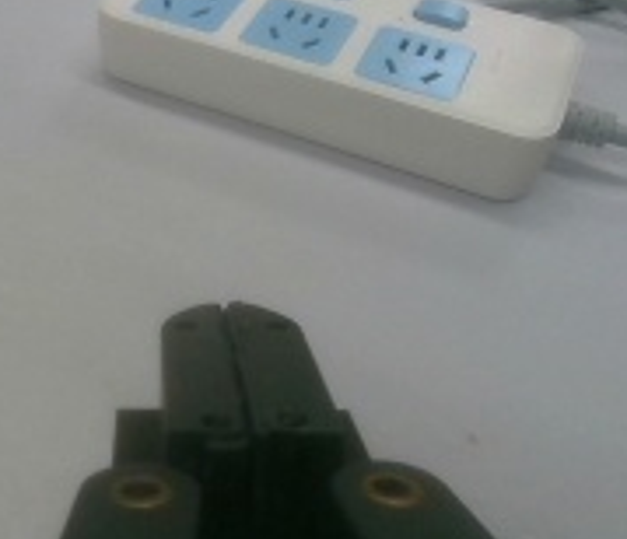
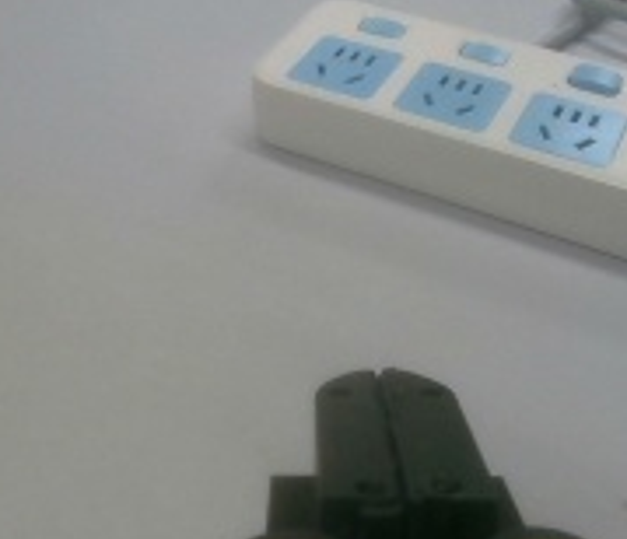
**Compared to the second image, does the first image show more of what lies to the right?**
yes

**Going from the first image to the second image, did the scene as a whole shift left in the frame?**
no

